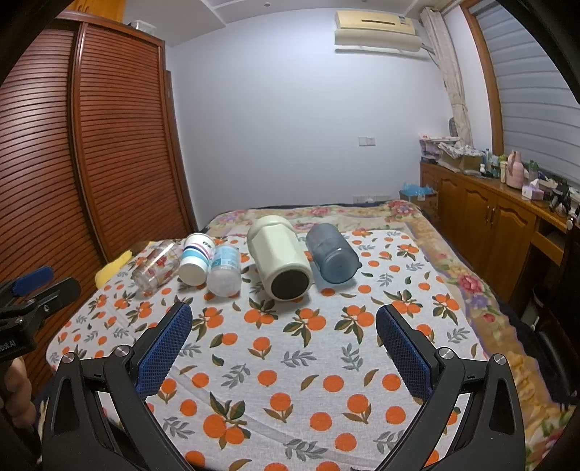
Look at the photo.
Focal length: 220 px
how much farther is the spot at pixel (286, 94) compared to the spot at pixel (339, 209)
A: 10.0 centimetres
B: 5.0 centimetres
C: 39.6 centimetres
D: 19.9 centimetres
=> C
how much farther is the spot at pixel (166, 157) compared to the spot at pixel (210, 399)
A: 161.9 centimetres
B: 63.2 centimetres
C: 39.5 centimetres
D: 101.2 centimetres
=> D
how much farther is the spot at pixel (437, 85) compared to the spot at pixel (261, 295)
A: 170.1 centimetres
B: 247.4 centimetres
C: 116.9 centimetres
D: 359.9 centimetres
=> C
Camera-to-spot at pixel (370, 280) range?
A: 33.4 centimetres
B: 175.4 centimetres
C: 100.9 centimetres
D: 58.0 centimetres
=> A
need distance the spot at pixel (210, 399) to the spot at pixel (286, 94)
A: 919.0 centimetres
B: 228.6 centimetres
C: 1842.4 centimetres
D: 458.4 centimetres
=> B
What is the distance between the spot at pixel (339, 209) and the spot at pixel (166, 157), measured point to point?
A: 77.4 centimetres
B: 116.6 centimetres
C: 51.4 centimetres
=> B
